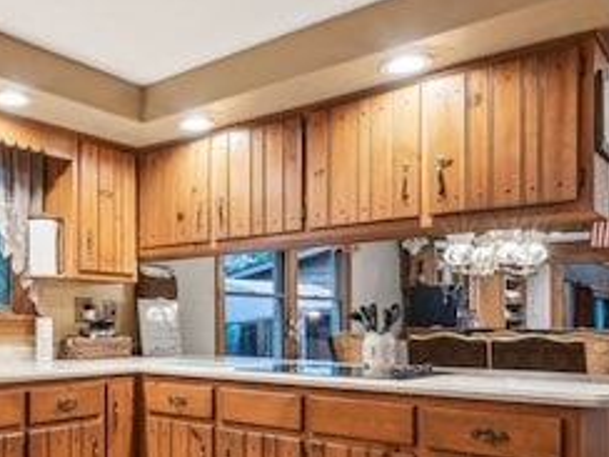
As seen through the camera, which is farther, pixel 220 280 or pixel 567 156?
pixel 220 280

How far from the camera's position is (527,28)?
9.40 ft

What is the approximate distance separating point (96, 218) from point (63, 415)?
1.30m

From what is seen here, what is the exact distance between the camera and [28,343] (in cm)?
350

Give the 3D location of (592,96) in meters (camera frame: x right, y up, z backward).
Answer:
(1.00, 0.45, -2.93)

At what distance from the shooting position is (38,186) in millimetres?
3643

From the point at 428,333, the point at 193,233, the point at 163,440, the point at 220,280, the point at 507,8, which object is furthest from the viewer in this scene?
the point at 428,333

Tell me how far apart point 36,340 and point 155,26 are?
1751 millimetres

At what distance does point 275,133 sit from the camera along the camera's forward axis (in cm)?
367

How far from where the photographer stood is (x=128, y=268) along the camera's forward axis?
3.96m

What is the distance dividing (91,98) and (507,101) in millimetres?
1868

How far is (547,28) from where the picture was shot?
114 inches

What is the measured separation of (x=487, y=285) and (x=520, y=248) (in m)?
2.46

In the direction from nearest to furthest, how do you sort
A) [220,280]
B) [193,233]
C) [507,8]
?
[507,8], [193,233], [220,280]

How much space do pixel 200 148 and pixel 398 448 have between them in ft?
6.74

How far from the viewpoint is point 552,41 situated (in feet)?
9.83

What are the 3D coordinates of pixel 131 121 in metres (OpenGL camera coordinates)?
(-0.95, 0.58, -3.65)

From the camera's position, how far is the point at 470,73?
3152 mm

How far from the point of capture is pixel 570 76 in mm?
2949

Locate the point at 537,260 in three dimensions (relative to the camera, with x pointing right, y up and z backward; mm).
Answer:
(1988, -351, -6820)

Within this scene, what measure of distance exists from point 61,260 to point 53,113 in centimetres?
78

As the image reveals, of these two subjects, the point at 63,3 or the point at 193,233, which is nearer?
the point at 63,3

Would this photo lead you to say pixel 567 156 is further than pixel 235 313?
No
